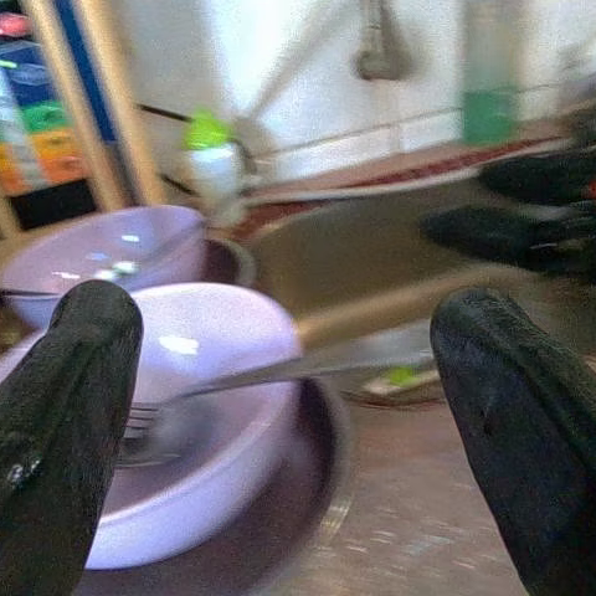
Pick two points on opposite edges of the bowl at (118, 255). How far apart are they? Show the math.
True span ≈ 13.6 cm
Edges: (19, 287), (203, 229)
Span in the image = √((203 − 19)² + (287 − 229)²) = 193 px
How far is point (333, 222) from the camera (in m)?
0.542
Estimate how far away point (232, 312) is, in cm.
25.1
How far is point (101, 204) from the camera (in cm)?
41.8
